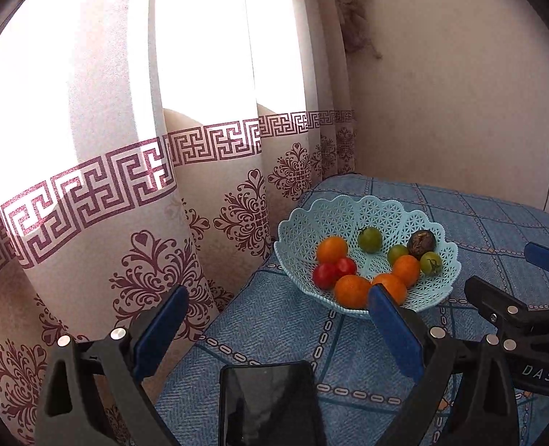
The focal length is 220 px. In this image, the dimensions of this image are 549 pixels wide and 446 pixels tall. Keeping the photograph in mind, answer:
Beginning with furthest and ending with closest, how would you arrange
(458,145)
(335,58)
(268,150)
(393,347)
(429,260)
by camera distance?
(458,145)
(335,58)
(268,150)
(429,260)
(393,347)

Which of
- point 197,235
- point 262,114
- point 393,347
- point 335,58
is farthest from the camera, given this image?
point 335,58

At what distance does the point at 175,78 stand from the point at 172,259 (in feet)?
0.753

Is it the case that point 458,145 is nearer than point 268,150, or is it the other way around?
point 268,150

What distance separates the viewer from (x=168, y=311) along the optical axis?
0.084m

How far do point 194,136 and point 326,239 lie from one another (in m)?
0.220

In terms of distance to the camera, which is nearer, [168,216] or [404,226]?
[168,216]

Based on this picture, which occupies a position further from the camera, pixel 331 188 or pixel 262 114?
pixel 331 188

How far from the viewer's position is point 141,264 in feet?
0.561

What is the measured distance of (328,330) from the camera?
0.197 meters

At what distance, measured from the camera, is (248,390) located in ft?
0.469

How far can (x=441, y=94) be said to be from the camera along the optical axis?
32.21 inches

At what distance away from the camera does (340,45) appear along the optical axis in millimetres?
662

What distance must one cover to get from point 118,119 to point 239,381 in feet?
0.745

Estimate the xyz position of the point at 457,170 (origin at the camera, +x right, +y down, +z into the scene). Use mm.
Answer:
(1066, -311, 960)

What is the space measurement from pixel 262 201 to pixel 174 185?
164 mm

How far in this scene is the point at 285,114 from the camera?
1.447 feet

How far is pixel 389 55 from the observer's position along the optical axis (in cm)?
84.8

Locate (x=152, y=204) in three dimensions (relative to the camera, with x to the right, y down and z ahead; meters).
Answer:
(-0.099, -0.015, 0.163)

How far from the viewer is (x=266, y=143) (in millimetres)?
468

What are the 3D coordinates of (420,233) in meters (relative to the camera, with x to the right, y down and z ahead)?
(0.181, 0.013, 0.236)

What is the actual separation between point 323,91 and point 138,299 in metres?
0.715

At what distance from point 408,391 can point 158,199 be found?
0.871 feet
